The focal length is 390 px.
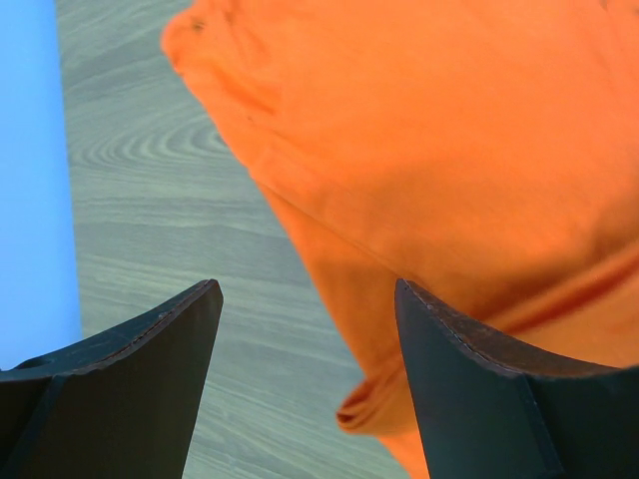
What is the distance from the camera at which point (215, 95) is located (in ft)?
0.790

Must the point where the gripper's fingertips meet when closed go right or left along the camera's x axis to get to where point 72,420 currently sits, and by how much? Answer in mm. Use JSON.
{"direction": "left", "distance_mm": 35}

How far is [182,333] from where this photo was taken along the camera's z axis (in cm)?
11.3

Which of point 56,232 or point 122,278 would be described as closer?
point 122,278

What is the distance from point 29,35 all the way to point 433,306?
44.9cm

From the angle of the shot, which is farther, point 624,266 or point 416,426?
point 416,426

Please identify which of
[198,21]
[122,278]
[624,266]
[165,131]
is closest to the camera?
[624,266]

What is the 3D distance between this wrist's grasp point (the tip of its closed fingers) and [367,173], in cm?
7.2

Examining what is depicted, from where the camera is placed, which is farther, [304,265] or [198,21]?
[198,21]

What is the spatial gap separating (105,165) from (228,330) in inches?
7.00

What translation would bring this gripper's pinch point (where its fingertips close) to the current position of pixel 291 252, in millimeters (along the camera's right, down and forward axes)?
(-12, -12, 76)

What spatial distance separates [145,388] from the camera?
89 millimetres

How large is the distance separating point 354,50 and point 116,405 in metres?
0.180

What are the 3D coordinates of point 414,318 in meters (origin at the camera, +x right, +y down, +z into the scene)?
(0.029, 0.023, 0.123)

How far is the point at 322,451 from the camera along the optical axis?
230 mm

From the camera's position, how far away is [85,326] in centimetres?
36.6

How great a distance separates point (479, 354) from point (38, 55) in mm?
465

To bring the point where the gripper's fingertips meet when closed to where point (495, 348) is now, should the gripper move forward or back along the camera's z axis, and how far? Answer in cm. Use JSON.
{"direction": "back", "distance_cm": 6.9}

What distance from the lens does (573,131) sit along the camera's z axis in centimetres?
14.7

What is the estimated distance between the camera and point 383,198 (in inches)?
7.41

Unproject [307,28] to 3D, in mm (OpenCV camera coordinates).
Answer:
(-8, -114, 203)

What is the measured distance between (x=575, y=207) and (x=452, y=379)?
0.332 feet

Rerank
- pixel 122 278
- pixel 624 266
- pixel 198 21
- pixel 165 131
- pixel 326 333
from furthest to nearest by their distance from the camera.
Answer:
1. pixel 122 278
2. pixel 165 131
3. pixel 198 21
4. pixel 326 333
5. pixel 624 266

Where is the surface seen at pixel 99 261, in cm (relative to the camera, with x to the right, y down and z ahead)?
(-19.5, 1.5, 33.9)

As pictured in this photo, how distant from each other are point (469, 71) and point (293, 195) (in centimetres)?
10.2

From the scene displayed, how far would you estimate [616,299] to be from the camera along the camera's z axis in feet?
0.471

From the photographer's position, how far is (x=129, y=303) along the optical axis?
1.055 feet
